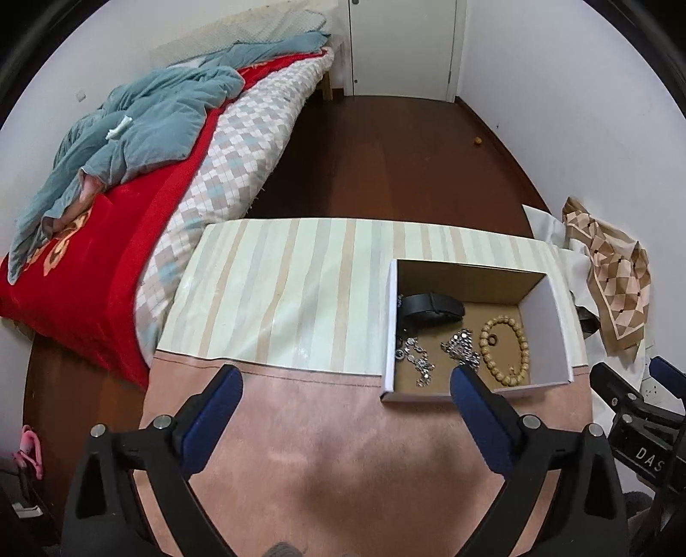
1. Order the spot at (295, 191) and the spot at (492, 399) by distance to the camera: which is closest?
The spot at (492, 399)
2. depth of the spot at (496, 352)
Approx. 247 mm
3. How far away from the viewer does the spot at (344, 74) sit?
Approx. 1518 mm
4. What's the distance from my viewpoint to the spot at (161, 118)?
Approx. 391 mm
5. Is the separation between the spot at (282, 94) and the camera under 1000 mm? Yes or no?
Yes
